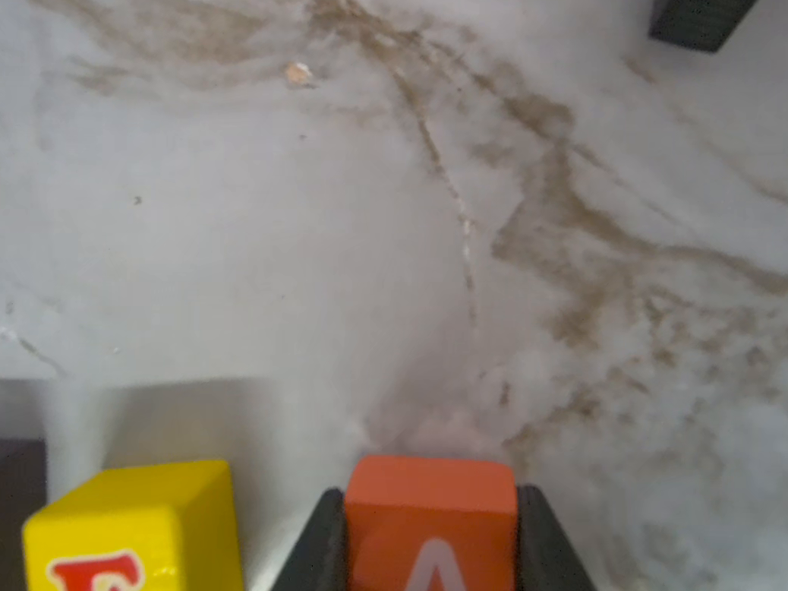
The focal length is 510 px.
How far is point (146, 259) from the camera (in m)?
0.11
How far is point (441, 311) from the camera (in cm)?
10.2
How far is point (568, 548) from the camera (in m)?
0.08
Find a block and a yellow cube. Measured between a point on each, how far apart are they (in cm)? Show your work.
Block: pixel (430, 510), depth ≈ 7.9 cm
Yellow cube: pixel (136, 589), depth ≈ 8.6 cm
Difference across the image ≈ 5.2 cm
Depth difference = 8.6 - 7.9 = 0.7 cm
Total distance = √(difference across the image² + depth difference²) = √(5.2² + 0.7²) = 5.2 cm
